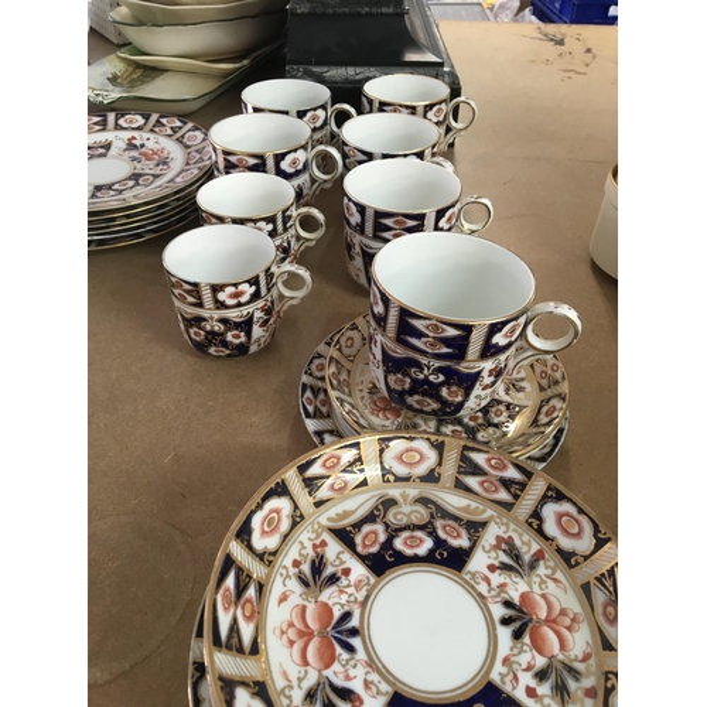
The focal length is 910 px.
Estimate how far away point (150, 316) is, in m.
0.638
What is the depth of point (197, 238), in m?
0.611
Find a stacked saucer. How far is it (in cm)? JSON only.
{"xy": [371, 410], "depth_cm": 54.2}
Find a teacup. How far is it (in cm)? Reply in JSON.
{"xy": [454, 320], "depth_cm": 48.5}
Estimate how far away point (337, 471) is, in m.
0.489
